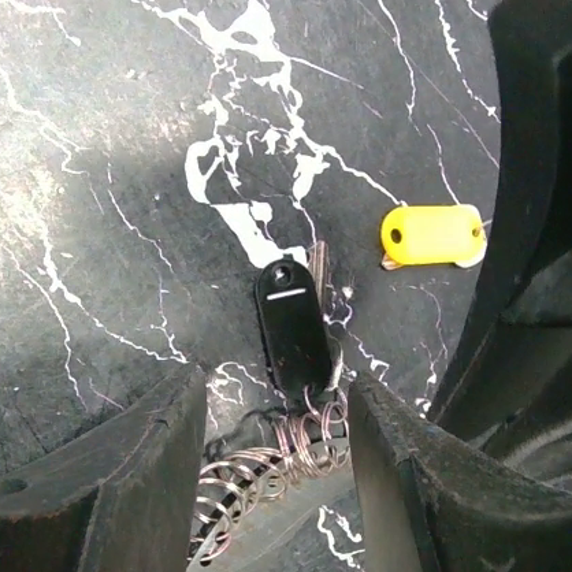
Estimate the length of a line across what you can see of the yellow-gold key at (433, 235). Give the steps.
Real span ~ 2.2 cm
Edge pixels: (432, 205), (434, 262)
Span in pixels = sqrt((434 - 432)**2 + (262 - 205)**2) = 57 px
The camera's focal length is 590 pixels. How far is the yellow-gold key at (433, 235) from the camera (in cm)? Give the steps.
Depth = focal length * real span / span in pixels = 590 * 2.2 / 57 = 22.8 cm
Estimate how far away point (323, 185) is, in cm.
21.3
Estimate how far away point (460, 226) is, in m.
0.235
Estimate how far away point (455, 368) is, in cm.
15.5
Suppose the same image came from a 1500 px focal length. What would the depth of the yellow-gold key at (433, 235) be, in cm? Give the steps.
Depth = focal length * real span / span in pixels = 1500 * 2.2 / 57 = 57.9 cm
